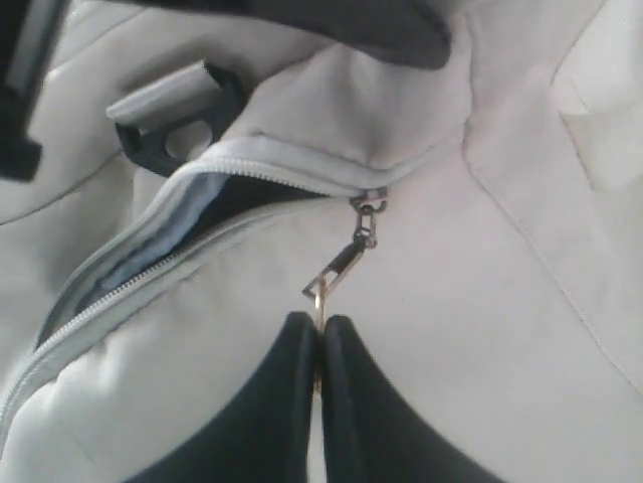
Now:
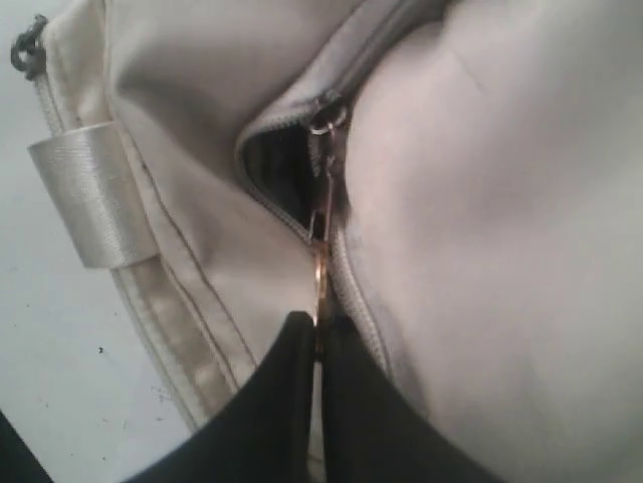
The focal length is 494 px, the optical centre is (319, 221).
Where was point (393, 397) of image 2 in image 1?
on the gripper
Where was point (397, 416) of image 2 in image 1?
on the gripper
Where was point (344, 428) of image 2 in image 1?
on the gripper
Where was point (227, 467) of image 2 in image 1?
on the gripper
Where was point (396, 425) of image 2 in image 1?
on the gripper
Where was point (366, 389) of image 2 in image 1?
on the gripper
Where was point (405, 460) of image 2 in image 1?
on the gripper
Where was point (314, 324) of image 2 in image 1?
on the gripper
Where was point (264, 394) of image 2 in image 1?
on the gripper
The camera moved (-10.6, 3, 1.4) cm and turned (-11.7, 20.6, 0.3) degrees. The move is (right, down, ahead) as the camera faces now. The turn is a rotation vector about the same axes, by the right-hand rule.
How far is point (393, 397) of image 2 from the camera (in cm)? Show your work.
Match in image 1: it moves with the camera, so can't triangulate
Depth by eye ≈ 8.2 cm
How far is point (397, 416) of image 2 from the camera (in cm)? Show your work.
Match in image 1: it moves with the camera, so can't triangulate
Depth by eye ≈ 7.7 cm
